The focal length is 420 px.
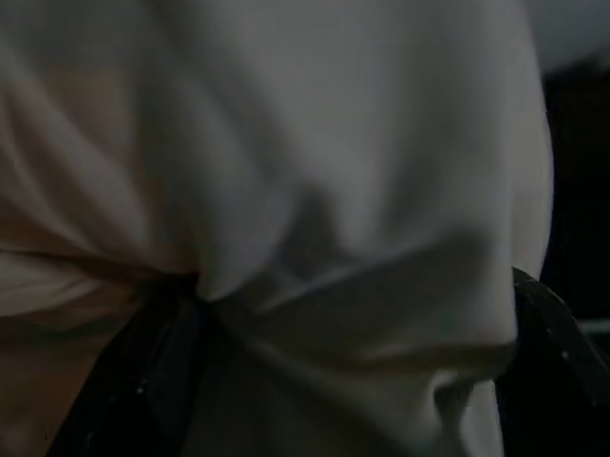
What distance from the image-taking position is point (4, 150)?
0.213 feet

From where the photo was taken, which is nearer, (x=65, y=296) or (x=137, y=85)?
(x=137, y=85)

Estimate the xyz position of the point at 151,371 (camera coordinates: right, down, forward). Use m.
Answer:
(-0.026, 0.024, 0.070)

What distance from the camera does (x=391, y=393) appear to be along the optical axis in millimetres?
79

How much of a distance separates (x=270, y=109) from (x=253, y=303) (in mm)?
38

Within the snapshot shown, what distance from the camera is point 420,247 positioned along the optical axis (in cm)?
7.4

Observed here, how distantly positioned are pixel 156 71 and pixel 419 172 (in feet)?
0.149

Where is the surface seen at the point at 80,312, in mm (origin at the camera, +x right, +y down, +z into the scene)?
(-49, 18, 92)

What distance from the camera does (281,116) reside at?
6.5cm

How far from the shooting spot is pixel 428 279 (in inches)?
3.00

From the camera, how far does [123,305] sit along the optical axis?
9.0 cm

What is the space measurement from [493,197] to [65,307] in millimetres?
90

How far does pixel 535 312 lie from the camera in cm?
7.5

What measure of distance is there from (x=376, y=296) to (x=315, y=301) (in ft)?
0.038

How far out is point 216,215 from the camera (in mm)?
71

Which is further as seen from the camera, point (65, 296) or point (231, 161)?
point (65, 296)

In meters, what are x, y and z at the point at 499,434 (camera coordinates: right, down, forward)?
(0.038, 0.041, 0.081)

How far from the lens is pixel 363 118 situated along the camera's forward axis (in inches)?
2.71

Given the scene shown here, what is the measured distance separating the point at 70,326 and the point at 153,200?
4.5 cm

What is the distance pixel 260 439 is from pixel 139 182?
6.0 cm
